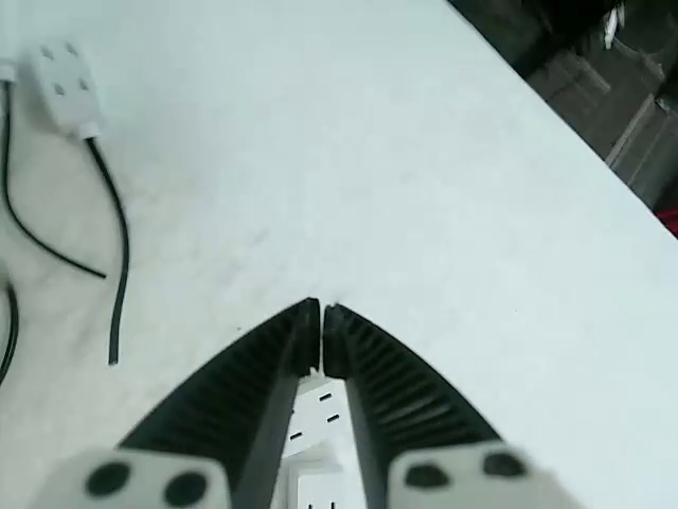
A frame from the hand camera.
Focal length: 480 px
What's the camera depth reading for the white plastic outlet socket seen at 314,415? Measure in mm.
The picture puts the white plastic outlet socket seen at 314,415 at a depth of 286mm.
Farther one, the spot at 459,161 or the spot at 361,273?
Looking at the spot at 459,161 and the spot at 361,273, the one further back is the spot at 459,161.
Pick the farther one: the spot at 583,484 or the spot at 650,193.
In terms of distance to the camera, between the spot at 583,484 and the spot at 650,193 the larger belongs to the spot at 650,193.
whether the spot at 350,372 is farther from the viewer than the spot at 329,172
No.
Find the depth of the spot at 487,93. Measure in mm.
The spot at 487,93 sits 409mm from the camera.
